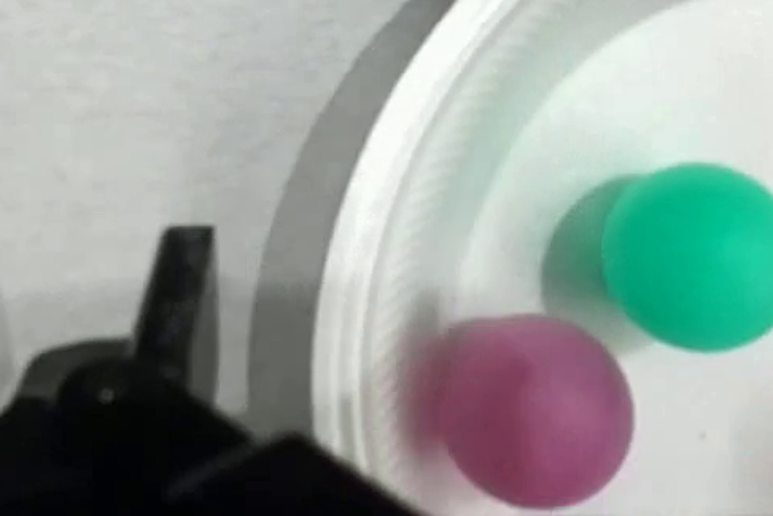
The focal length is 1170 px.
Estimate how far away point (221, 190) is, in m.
0.25
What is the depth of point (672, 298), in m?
0.24
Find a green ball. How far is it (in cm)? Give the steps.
Location: (702, 257)
Edges: (701, 164), (701, 351)
Span in pixels = 351 − 164 = 187 px
True span ≈ 3.9 cm
Depth = focal length × true span ÷ span in pixels = 1170 × 3.9 ÷ 187 = 24.4 cm
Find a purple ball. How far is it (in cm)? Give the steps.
Location: (532, 403)
Edges: (431, 411), (633, 411)
Span in pixels = 633 − 431 = 202 px
True span ≈ 4.1 cm
Depth = focal length × true span ÷ span in pixels = 1170 × 4.1 ÷ 202 = 23.7 cm
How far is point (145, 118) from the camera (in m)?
0.24
